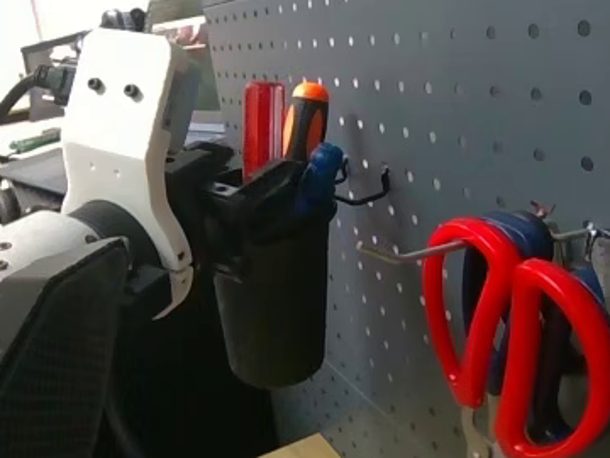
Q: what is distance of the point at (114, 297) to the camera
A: 10.1 cm.
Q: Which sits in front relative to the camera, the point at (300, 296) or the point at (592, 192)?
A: The point at (592, 192).
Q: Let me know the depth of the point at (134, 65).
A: 25.3 cm.
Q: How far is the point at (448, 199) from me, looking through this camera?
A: 34.4 cm.
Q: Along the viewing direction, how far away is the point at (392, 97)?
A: 36.4 cm.
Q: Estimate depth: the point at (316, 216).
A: 33.1 cm.
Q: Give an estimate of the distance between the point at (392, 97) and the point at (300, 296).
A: 11.9 cm.
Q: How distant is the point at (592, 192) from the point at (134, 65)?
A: 17.8 cm.
